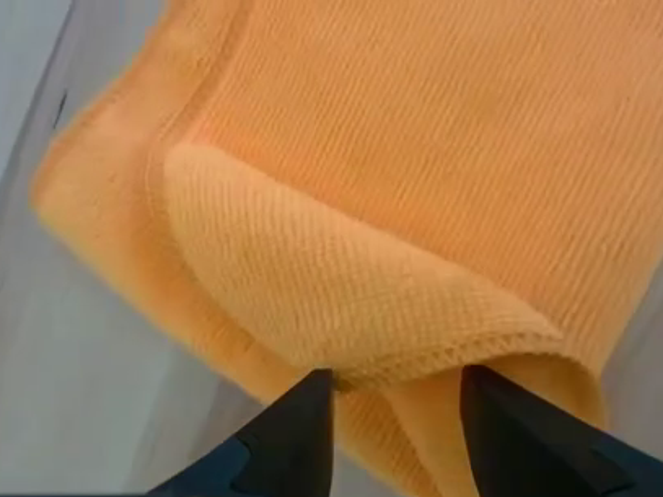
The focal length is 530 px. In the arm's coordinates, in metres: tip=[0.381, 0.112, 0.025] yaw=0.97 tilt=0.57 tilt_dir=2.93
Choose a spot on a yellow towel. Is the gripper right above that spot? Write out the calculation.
Yellow towel: pixel (375, 184)
Going straight down, the gripper lands at: (398, 391)
Error right in the image ≈ -0.008 m
Error up in the image ≈ 0.055 m
Image right, in the arm's axes = (cos(yaw), sin(yaw)) = (cos(0.97), sin(0.97)) = (0.565, 0.825)
Image up, in the arm's axes = (-sin(yaw), cos(yaw)) = (-0.825, 0.565)
Move = error right × image right + error up × image up = -0.008 × (0.565, 0.825) + 0.055 × (-0.825, 0.565) = (-0.050, 0.024) m
Goal = tip + move = (0.381, 0.112) + (-0.050, 0.024) = (0.331, 0.136) m
Distance to move = √((-0.050)² + 0.024²) = 0.055 m
Lined up (within 0.02 m)? 0.055 ≥ 0.02, so no
